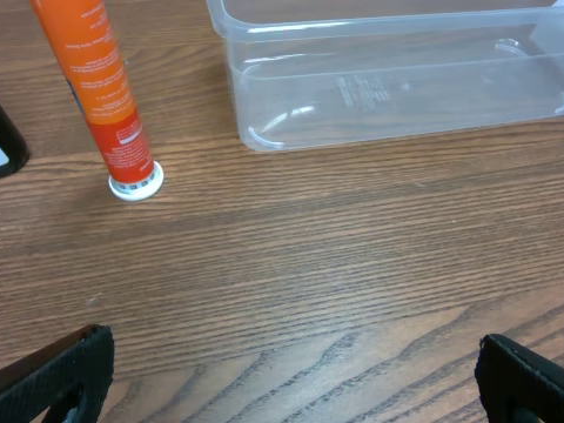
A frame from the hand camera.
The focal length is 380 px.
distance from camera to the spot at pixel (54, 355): 7.6 cm
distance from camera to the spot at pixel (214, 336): 19.8 cm
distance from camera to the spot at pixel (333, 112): 25.1 cm
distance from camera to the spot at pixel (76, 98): 19.2 cm
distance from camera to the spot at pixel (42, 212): 24.1 cm
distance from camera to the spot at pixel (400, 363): 19.2 cm
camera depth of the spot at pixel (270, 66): 21.0 cm
